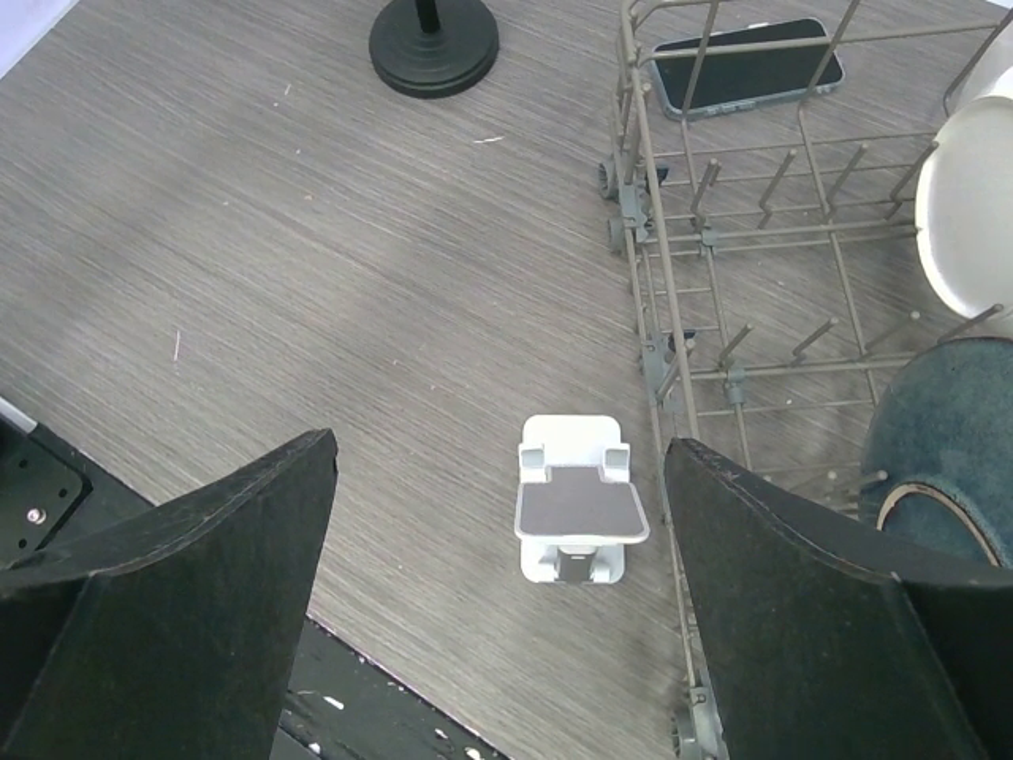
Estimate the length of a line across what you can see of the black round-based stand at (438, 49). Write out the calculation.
Actual span ≈ 10.9 cm
Edges: (369, 49), (497, 49)
Span in pixels = 497 - 369 = 128 px
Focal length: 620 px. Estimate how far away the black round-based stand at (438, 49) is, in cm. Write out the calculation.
Depth = focal length * actual span / span in pixels = 620 * 10.9 / 128 = 52.8 cm
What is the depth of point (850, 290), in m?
0.424
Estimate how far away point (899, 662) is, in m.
0.061
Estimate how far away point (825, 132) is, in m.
0.491
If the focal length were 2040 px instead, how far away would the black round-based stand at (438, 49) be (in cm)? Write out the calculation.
Depth = focal length * actual span / span in pixels = 2040 * 10.9 / 128 = 173.7 cm
